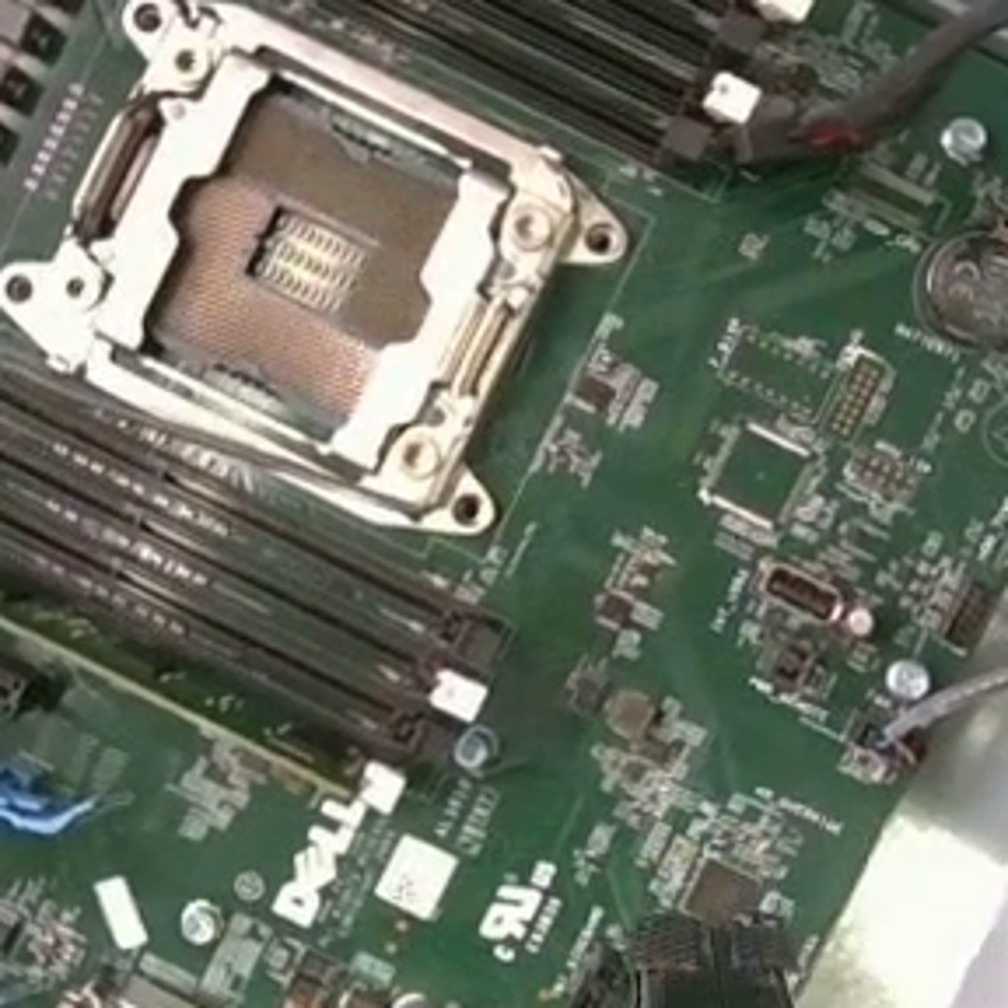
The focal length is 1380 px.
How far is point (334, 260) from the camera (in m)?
0.26
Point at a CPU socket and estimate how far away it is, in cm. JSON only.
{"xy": [306, 264], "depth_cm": 25.6}
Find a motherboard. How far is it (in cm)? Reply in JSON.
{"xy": [229, 519], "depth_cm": 25.5}
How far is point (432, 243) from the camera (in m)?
0.26
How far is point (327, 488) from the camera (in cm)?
25.7
